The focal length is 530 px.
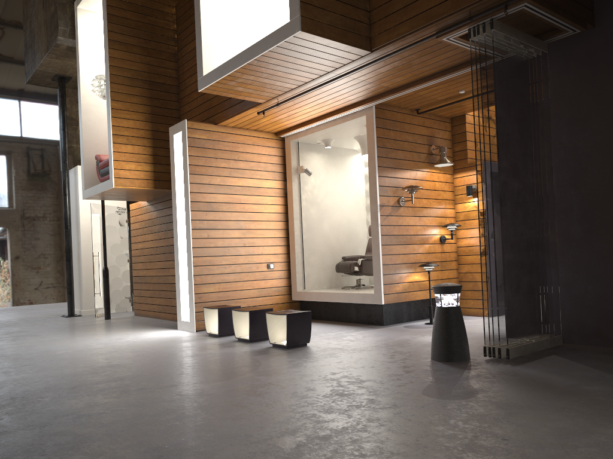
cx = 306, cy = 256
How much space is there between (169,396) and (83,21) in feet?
26.6

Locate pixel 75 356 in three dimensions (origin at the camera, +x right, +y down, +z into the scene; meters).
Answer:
(-2.59, 1.13, 5.95)

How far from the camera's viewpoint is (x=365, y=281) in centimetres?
957

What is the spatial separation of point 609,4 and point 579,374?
3.47m

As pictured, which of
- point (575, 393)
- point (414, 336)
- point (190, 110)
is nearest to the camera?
point (575, 393)

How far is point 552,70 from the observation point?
5.40m

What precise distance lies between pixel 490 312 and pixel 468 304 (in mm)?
3459

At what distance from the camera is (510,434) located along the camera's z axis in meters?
2.78

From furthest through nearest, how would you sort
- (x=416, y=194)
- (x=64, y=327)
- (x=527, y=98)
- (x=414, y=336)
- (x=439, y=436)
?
(x=64, y=327) > (x=416, y=194) > (x=414, y=336) > (x=527, y=98) > (x=439, y=436)

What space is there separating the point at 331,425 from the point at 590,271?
3457mm

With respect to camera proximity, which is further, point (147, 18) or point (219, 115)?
point (147, 18)

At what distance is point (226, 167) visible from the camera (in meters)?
8.06

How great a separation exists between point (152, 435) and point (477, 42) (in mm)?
4184

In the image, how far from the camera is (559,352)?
4930 mm

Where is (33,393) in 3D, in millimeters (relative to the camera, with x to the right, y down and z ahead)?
(-2169, 1096, 4217)

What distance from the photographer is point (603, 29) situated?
5.01m

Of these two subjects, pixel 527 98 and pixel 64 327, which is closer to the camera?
pixel 527 98

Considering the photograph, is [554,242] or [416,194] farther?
[416,194]

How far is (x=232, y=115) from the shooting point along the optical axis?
7.59m

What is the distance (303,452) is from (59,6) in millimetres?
9655

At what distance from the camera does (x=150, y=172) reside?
28.0 ft

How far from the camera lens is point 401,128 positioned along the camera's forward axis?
750 cm

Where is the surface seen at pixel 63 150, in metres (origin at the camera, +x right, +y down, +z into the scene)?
(-5.15, -2.24, 11.23)
